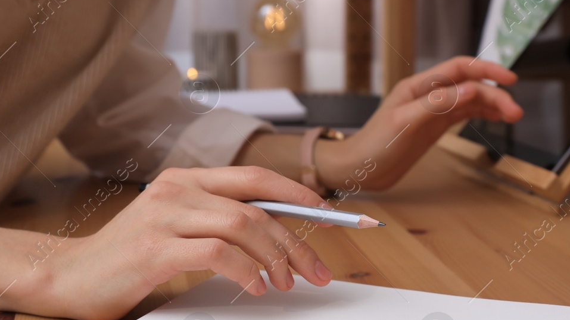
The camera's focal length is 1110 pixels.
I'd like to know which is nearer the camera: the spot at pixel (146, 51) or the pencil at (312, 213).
the pencil at (312, 213)
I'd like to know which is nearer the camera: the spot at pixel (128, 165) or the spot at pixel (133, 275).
the spot at pixel (133, 275)
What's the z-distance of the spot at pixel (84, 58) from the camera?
0.731 metres
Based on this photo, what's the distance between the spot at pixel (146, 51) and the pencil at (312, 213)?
0.355 metres
